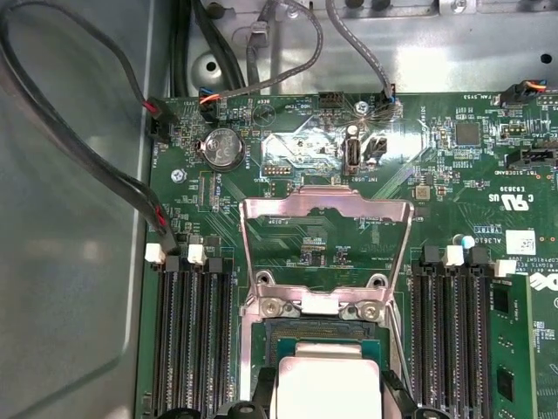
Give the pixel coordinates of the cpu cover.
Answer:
(327,210)

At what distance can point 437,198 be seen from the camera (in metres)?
0.168

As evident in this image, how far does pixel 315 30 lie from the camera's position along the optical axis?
0.200 meters

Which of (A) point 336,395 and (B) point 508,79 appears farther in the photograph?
(B) point 508,79

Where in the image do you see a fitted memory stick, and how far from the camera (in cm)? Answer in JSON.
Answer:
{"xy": [510, 350], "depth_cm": 13.9}

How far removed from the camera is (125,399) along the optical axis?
16.6 cm

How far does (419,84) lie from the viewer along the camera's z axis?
0.190m

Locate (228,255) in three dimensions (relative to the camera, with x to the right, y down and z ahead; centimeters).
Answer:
(-2.5, 2.1, 17.5)

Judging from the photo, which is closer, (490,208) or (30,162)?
(30,162)

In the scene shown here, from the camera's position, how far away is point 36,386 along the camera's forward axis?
0.370 feet

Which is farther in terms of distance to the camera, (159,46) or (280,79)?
(159,46)

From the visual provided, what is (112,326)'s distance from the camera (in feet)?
0.511

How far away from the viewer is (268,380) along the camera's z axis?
0.145 m

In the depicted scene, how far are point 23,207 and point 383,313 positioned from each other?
5.72 inches

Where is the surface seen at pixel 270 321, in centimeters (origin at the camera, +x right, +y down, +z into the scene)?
(-0.4, 5.2, 16.6)

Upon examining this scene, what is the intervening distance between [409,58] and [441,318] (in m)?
0.139

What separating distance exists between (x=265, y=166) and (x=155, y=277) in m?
0.079

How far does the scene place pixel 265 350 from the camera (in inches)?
6.49

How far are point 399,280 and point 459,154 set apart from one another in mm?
69
